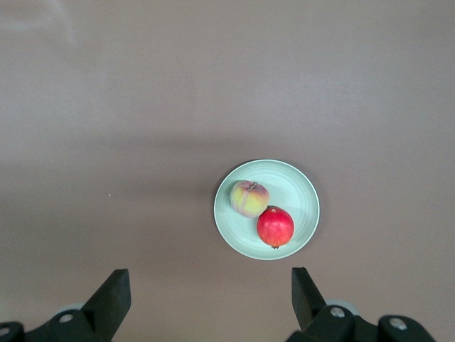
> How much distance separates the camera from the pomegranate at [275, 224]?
21.5 inches.
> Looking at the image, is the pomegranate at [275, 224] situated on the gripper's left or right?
Right.
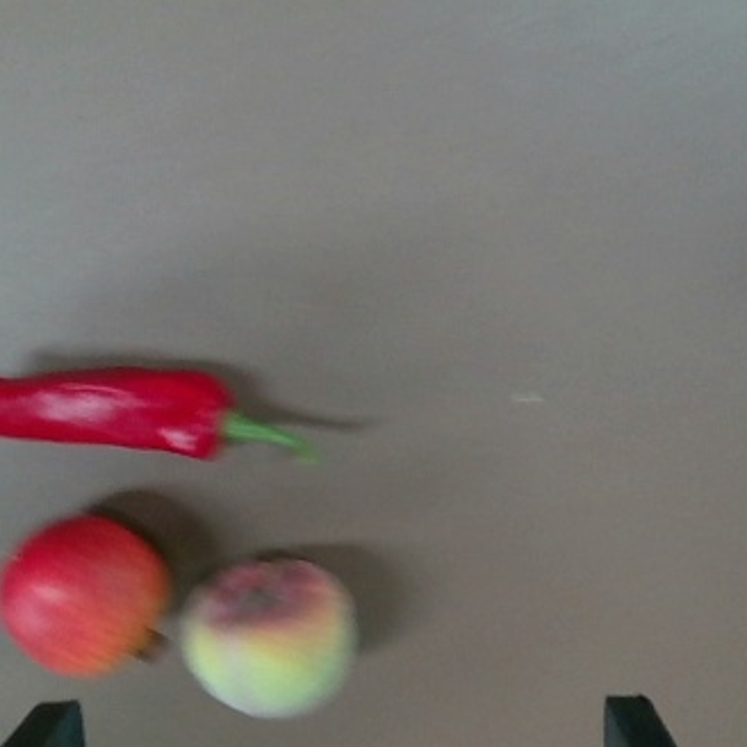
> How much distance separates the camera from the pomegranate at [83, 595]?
15.9 inches.
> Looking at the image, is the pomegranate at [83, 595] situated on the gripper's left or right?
Left.
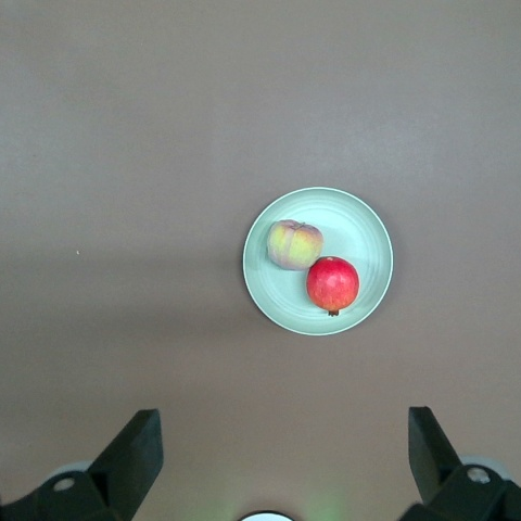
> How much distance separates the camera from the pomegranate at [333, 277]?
23.1 inches.
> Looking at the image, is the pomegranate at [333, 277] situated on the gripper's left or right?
Right.
